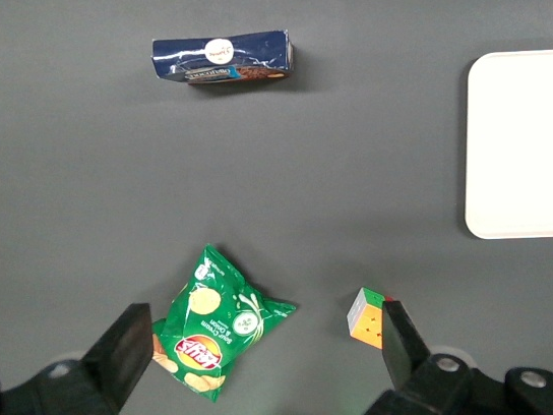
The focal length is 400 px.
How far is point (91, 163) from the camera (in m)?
0.580
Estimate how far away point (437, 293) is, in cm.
61.1
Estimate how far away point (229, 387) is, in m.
0.650
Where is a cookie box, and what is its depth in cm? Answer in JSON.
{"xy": [223, 58], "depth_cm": 43.4}
